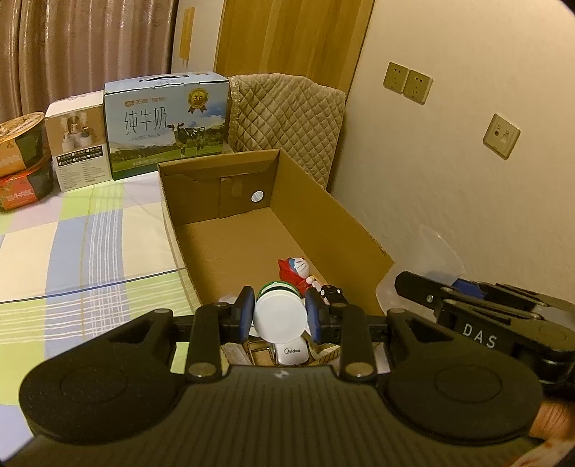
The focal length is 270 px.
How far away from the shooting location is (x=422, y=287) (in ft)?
0.535

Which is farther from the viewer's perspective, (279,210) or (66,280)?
(279,210)

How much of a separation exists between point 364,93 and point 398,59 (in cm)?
19.0

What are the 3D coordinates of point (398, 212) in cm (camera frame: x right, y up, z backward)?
(39.0, 5.0, -83.5)

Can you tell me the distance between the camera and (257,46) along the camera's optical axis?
62.0 centimetres

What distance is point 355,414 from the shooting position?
0.045 m

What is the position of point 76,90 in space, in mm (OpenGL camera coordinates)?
(-1097, 732, -972)

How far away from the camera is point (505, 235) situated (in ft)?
1.700

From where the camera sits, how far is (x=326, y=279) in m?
0.422

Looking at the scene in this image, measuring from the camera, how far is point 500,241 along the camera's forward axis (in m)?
0.537

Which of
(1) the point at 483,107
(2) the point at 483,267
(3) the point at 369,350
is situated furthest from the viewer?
(2) the point at 483,267

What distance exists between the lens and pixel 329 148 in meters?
0.901

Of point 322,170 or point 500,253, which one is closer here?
point 500,253

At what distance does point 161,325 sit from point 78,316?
1.090ft

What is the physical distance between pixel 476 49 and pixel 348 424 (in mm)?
813

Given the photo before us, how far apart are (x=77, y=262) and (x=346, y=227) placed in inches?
16.81

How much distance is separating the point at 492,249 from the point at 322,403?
76.2cm

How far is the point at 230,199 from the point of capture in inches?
18.51

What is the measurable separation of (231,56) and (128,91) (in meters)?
0.326

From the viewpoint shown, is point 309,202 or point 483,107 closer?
point 309,202

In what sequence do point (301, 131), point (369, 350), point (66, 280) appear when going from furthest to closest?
point (301, 131) → point (66, 280) → point (369, 350)

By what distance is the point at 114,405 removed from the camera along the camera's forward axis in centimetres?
4.1

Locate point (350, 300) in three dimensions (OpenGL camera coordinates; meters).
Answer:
(0.102, -0.107, -0.377)
